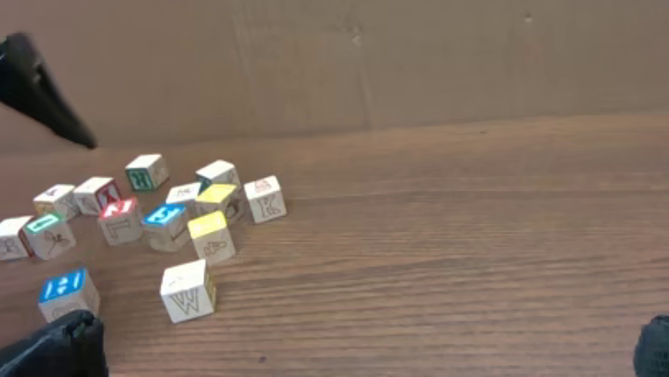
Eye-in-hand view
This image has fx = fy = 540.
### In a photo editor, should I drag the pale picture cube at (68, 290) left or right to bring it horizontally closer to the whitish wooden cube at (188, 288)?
Right

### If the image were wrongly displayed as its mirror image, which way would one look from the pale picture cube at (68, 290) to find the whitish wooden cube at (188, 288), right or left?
Left

